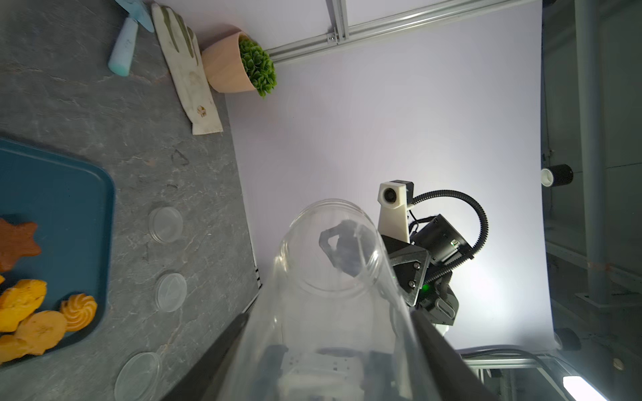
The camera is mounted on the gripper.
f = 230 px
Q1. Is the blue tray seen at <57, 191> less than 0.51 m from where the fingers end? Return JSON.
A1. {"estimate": true}

